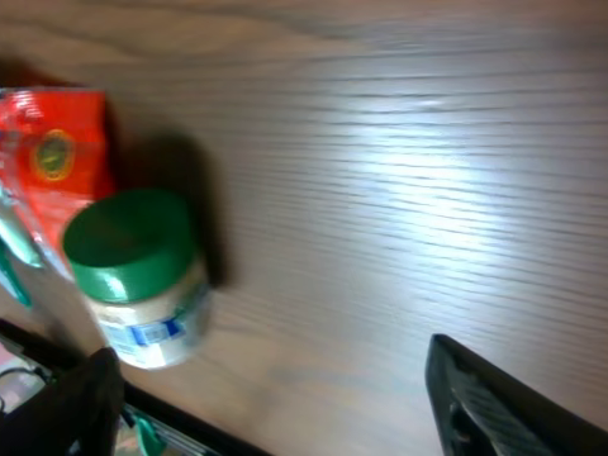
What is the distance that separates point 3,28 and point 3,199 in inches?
5.79

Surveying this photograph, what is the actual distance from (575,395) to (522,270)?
0.072 meters

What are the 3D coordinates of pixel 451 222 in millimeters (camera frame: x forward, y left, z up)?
(162, -56, 2)

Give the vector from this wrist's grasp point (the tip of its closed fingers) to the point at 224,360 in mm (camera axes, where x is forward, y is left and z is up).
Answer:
(228, 54, -71)

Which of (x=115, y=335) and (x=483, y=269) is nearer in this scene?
(x=483, y=269)

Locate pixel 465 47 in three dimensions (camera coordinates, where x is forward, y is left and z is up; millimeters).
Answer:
(125, -47, 53)

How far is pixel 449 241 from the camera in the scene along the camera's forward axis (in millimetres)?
168

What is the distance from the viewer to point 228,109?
173mm

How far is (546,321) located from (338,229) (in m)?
0.089

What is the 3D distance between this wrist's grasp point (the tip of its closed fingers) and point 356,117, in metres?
0.098

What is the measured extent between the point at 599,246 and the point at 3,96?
283mm

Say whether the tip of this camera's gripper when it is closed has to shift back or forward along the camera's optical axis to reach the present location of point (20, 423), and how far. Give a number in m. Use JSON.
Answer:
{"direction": "back", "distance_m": 0.036}

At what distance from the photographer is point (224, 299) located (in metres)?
0.267

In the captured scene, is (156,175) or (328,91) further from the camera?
(156,175)

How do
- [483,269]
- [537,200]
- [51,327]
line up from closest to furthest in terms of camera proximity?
[537,200], [483,269], [51,327]

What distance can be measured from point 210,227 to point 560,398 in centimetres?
18.5

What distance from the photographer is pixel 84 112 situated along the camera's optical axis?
0.203 metres

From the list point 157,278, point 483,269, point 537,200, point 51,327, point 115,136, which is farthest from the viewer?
point 51,327

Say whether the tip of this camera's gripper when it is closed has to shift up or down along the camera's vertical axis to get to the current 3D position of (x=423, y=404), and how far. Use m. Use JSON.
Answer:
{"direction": "down", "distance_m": 0.067}

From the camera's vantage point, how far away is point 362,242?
7.38 inches

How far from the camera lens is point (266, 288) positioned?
0.239 meters

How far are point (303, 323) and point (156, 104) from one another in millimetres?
146

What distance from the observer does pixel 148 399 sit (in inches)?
18.47

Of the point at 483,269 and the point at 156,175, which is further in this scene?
the point at 156,175

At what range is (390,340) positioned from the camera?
0.220m

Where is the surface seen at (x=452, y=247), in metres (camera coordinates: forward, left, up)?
(0.169, -0.058, -0.008)

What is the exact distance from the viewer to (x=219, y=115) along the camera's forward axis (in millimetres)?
177
